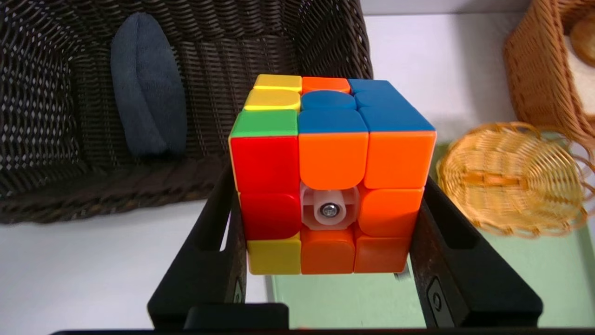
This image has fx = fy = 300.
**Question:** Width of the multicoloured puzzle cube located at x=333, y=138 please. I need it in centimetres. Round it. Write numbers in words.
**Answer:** Six centimetres.

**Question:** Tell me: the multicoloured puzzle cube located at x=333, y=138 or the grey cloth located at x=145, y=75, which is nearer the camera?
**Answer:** The multicoloured puzzle cube.

